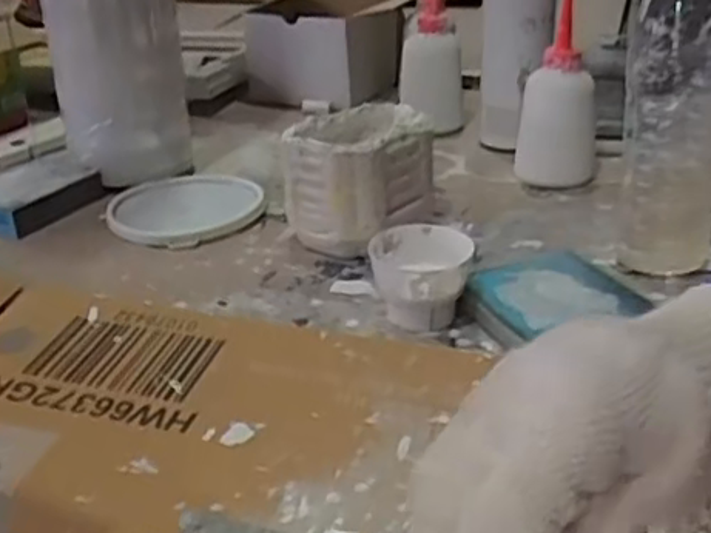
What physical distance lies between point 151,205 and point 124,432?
32.4cm

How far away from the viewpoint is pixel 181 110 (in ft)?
2.515

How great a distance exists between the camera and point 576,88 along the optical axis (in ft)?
2.271

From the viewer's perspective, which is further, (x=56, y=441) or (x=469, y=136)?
(x=469, y=136)

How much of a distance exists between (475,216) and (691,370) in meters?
0.448

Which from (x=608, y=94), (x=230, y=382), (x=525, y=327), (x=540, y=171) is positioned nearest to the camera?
(x=230, y=382)

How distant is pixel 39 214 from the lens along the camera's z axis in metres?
0.682

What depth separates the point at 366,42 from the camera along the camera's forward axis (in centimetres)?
89.4

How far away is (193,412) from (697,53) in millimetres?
381

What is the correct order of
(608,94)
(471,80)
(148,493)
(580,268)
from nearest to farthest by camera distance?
(148,493) → (580,268) → (608,94) → (471,80)

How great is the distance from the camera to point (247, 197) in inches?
28.63

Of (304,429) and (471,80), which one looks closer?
(304,429)

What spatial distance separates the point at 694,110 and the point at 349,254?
0.258 metres

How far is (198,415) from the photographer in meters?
0.448

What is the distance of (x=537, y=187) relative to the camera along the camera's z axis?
2.408 feet

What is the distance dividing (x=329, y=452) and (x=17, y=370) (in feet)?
0.619

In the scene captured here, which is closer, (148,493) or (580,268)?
(148,493)

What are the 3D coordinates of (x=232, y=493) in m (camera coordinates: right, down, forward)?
(-0.057, 0.104, 0.402)

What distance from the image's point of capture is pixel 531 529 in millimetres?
228

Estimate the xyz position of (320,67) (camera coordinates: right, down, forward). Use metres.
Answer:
(-0.037, -0.209, 0.918)

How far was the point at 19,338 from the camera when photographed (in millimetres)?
515

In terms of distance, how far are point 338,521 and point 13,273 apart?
0.343 meters

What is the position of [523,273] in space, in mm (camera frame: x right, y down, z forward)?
(110, 5, 575)
